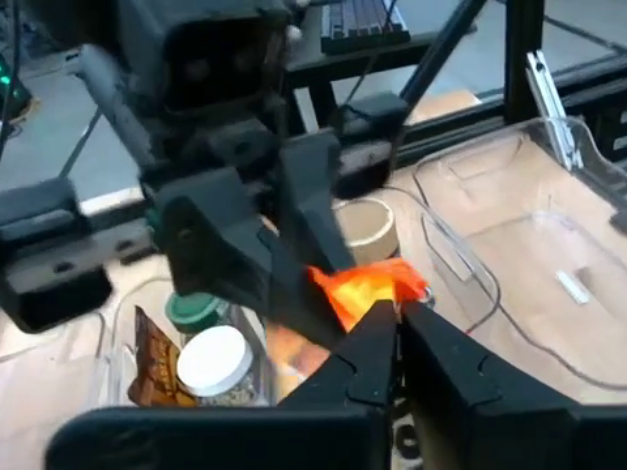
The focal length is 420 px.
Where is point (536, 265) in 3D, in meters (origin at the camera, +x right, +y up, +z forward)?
(0.214, -0.030, 0.387)

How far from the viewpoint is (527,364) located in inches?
12.53

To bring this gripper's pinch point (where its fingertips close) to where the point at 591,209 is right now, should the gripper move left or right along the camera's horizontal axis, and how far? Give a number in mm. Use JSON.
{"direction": "right", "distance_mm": 273}

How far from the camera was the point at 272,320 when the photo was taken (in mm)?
154

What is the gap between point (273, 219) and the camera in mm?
185

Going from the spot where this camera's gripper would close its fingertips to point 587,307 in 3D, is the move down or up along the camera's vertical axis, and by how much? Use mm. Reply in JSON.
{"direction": "down", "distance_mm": 42}

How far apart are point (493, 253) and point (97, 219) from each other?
0.36m

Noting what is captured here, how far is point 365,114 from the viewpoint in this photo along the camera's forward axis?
0.20 metres

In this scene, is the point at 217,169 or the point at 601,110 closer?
the point at 217,169

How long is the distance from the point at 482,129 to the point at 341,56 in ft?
1.04

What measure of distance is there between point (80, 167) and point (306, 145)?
3.26 m

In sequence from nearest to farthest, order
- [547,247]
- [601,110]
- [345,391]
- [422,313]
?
[345,391] < [422,313] < [547,247] < [601,110]

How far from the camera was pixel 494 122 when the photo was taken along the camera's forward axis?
0.57 metres

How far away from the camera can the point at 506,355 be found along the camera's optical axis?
32.9 centimetres

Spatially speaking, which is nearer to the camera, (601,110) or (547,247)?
(547,247)

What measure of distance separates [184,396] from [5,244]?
17.3 centimetres

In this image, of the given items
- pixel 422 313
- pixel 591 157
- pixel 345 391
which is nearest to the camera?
pixel 345 391

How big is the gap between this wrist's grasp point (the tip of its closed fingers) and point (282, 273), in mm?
46

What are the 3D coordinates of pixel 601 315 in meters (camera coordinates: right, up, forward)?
(0.241, -0.067, 0.331)

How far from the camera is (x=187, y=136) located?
6.75 inches

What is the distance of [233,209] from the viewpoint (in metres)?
0.15

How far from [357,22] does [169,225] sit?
0.74m

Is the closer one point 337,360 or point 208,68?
point 337,360

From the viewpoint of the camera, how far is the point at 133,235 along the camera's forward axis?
0.17 metres

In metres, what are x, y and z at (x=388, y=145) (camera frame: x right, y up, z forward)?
(0.039, 0.046, 0.218)

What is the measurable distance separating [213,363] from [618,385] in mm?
287

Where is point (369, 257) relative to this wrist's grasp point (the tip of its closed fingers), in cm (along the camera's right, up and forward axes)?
(2.1, 0.3, 20.7)
